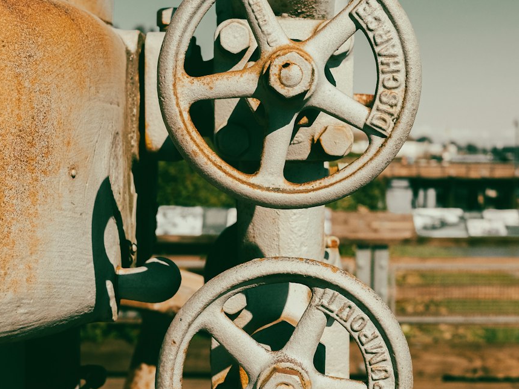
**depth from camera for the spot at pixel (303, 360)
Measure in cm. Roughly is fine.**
108 centimeters

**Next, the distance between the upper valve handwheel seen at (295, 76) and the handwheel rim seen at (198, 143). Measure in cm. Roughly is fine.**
9 centimeters

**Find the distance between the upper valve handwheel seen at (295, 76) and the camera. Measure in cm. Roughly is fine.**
105 centimeters

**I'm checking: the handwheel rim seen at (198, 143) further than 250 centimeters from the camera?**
no

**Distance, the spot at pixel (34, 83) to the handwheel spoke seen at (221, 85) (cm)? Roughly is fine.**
15 centimeters

